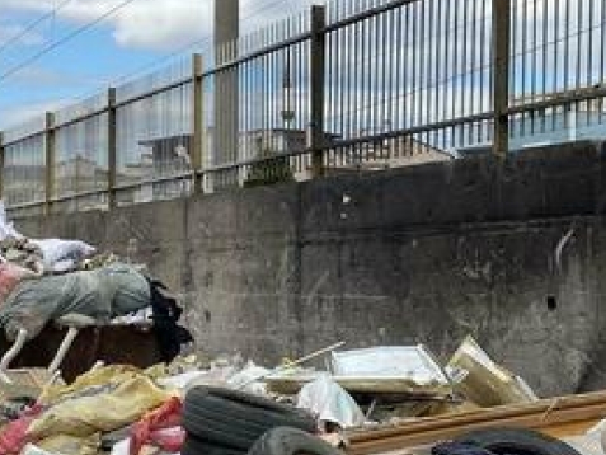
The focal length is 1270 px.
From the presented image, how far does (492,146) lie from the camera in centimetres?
913

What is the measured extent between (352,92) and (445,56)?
170 centimetres

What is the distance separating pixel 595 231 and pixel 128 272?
4.81 m

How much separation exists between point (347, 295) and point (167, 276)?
4.38m

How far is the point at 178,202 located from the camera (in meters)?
14.3

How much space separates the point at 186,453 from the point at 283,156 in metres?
6.35

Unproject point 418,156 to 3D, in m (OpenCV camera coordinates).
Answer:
(0.93, -0.56, 10.13)

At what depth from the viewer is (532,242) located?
847 cm

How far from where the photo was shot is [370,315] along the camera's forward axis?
10.4 meters

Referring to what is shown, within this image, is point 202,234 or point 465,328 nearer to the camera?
point 465,328

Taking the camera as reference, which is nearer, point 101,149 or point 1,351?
point 1,351

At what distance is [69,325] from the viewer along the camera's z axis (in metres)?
10.6

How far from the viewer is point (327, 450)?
5.59 meters

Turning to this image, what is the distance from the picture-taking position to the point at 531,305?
8499mm

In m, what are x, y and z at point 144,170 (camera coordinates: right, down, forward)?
(-2.03, -0.72, 16.44)

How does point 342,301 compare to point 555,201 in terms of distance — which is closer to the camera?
point 555,201

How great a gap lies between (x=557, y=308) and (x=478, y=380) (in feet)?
2.51

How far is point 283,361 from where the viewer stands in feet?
35.9

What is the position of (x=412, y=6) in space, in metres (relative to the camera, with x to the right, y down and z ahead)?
(0.90, -1.81, 10.50)

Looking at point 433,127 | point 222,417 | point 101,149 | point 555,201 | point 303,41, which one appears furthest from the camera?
point 101,149

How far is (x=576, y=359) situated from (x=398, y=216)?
2.38m

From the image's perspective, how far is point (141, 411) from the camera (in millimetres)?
8283

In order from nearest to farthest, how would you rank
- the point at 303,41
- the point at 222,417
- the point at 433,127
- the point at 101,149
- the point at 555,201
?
the point at 222,417 < the point at 555,201 < the point at 433,127 < the point at 303,41 < the point at 101,149
